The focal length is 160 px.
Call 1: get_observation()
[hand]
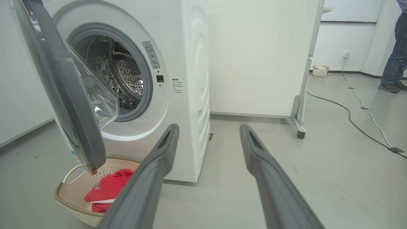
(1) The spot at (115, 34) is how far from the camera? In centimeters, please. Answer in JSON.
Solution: {"result_cm": 42.5}
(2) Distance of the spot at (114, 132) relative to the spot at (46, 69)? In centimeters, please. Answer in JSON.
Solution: {"result_cm": 41.0}
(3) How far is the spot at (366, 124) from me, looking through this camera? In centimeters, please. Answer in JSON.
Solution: {"result_cm": 108.0}
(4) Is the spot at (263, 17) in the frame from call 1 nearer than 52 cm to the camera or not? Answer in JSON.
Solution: {"result": false}
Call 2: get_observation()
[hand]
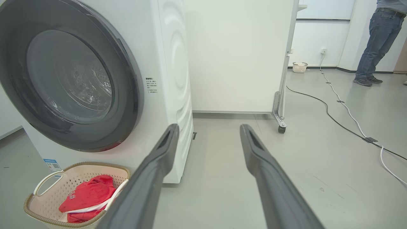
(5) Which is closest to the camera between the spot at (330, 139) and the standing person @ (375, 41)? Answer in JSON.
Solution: {"result": "spot at (330, 139)"}
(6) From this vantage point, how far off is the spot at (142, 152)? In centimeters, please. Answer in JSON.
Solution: {"result_cm": 57.7}
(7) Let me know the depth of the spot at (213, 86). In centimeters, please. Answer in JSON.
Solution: {"result_cm": 106.4}
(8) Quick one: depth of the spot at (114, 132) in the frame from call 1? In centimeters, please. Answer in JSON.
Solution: {"result_cm": 60.9}
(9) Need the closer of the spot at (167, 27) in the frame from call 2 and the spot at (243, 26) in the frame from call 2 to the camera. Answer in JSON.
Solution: {"result": "spot at (167, 27) in the frame from call 2"}
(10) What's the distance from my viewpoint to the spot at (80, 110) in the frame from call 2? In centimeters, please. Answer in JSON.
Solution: {"result_cm": 54.2}
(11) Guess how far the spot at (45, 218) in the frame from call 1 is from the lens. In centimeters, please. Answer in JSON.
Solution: {"result_cm": 57.1}
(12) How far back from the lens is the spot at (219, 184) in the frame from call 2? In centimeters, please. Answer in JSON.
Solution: {"result_cm": 66.7}
